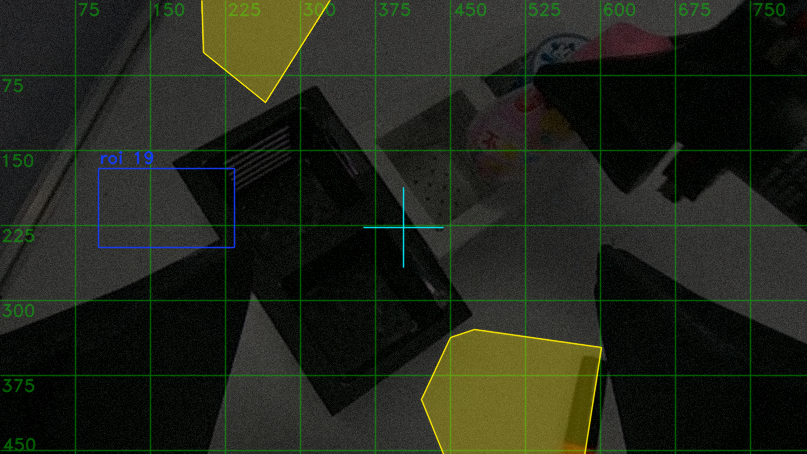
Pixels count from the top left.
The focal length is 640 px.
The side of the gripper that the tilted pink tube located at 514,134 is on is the right.
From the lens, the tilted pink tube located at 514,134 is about 14in away.
